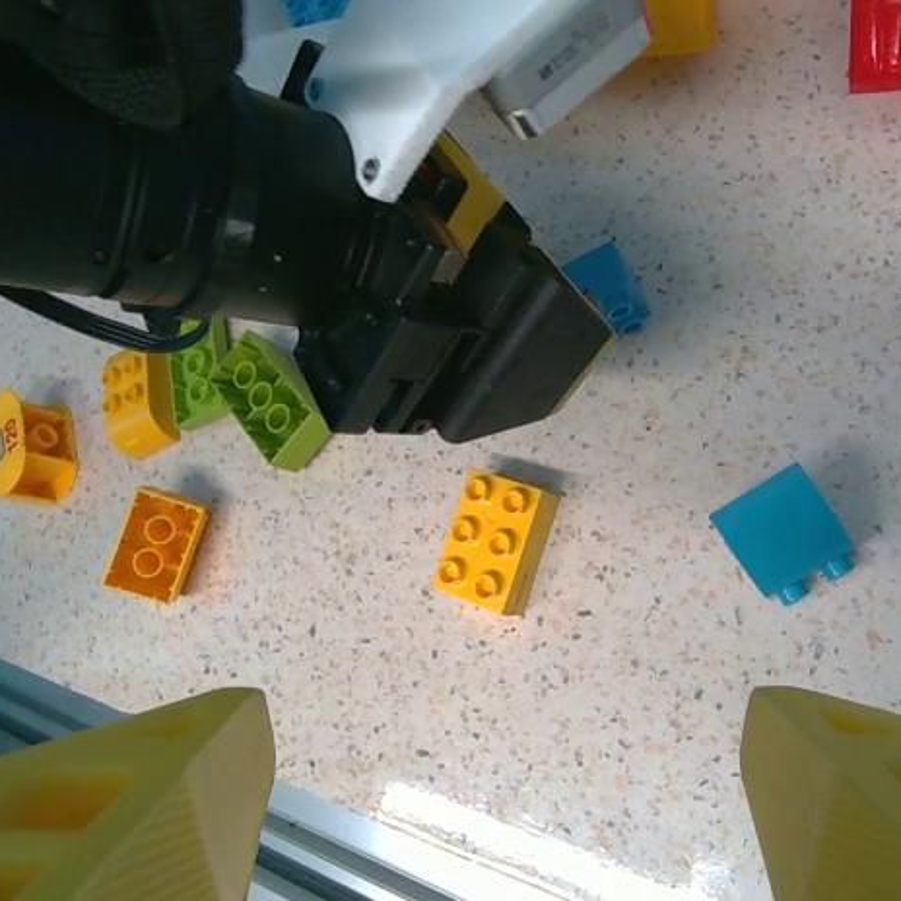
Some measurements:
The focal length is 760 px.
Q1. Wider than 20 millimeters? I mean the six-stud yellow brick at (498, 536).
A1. yes

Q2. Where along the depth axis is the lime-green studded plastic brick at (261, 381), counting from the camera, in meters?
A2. Its depth is about 0.350 meters.

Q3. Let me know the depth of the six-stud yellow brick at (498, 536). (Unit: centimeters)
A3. Depth: 27.7 centimeters.

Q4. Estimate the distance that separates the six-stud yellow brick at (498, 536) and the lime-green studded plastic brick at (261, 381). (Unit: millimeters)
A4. They're about 145 millimeters apart.

